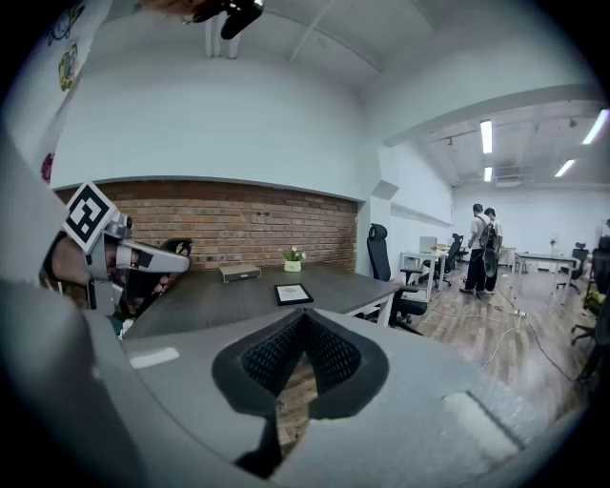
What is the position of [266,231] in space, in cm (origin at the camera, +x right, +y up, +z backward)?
(-32.0, 6.4, -115.8)

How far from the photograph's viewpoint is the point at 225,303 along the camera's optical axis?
519mm

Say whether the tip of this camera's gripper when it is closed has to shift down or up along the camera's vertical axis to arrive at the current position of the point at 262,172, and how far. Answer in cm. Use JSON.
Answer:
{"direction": "up", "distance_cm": 54.7}

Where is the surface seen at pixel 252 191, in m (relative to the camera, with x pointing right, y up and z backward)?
(-0.426, 0.382, -1.086)

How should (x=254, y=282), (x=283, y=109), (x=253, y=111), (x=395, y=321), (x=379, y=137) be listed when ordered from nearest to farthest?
(x=254, y=282), (x=253, y=111), (x=283, y=109), (x=395, y=321), (x=379, y=137)

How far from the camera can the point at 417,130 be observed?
0.995 metres

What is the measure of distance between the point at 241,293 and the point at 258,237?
56.7cm

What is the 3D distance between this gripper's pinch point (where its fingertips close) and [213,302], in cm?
58.9

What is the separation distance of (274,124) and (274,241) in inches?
39.05

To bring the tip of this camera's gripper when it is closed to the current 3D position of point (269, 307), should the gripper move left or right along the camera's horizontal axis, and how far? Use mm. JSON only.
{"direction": "left", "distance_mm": 134}

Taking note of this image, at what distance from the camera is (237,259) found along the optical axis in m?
1.059

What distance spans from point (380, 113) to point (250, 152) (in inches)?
60.69

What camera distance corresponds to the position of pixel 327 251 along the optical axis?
1.446 meters

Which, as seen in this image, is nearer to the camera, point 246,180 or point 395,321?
point 246,180

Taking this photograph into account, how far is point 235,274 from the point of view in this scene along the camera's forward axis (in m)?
0.789

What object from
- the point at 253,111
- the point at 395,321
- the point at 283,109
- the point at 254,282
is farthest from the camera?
the point at 395,321

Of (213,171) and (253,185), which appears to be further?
(253,185)

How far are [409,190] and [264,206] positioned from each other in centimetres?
225.2

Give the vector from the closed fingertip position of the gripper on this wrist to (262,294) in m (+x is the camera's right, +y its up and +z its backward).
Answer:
(-0.193, -0.208, -0.526)

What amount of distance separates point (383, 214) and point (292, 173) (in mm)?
1154

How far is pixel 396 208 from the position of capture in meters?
1.911

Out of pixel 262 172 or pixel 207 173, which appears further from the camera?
pixel 262 172

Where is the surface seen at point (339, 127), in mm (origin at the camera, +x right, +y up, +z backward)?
(369, 1206, -1313)

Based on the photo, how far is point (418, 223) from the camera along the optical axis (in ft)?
7.970

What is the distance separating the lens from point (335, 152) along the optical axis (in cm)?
128.5

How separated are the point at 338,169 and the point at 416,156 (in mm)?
2254

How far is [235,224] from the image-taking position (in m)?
1.043
